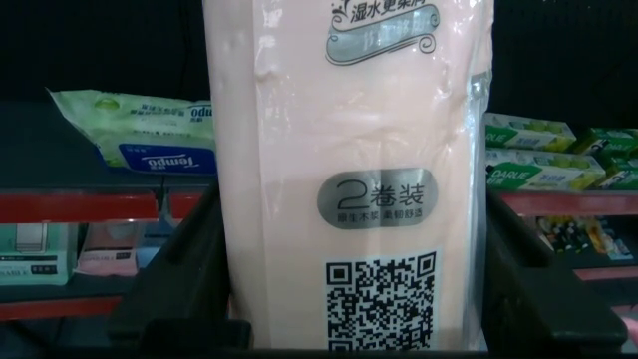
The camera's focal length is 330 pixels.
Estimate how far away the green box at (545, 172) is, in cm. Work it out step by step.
Physical span ≈ 5.9 cm
Edges: (545, 189), (546, 152)
Span in pixels = √((546 - 545)² + (189 - 152)²) = 37 px
Distance from the camera = focal length · physical span / span in pixels = 330 · 5.9 / 37 = 52.6 cm
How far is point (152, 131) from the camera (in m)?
0.329
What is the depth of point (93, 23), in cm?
49.6
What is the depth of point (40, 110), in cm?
43.4
